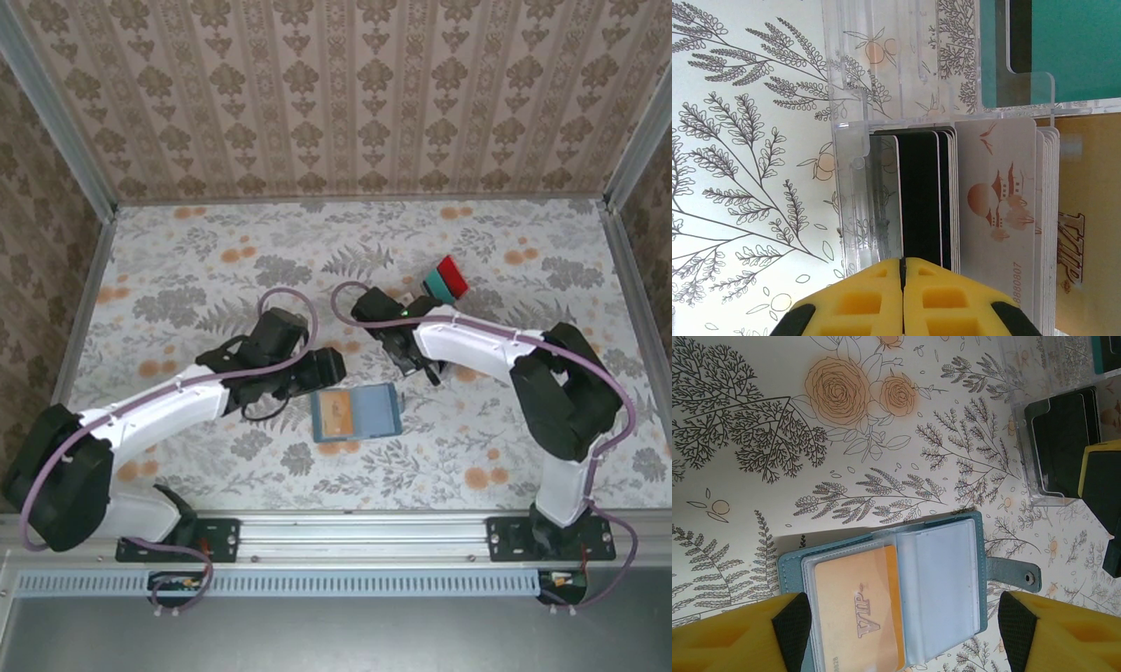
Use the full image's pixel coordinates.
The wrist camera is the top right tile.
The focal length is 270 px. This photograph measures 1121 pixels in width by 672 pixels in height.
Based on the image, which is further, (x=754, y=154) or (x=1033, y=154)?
(x=754, y=154)

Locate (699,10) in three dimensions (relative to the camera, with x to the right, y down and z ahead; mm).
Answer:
(-76, -60, 104)

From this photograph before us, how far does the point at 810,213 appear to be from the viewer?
0.130 metres

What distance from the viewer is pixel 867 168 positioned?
0.137m

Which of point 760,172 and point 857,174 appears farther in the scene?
point 857,174

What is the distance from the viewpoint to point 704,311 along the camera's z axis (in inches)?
4.49

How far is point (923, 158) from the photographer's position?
92 mm

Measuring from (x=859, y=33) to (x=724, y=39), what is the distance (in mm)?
58

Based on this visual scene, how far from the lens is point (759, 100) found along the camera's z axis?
11.6 cm

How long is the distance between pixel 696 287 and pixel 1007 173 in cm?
12.9

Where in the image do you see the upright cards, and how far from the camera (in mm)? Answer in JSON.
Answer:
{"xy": [919, 203], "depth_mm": 94}

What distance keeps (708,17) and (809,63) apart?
40mm

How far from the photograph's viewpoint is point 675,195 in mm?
106

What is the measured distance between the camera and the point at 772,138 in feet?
0.393

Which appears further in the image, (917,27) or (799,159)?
(917,27)

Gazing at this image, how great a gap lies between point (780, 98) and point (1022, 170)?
0.102 meters

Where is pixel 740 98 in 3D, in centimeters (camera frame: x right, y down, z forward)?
(-6.6, -2.9, 11.3)

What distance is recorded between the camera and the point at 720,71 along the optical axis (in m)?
0.109
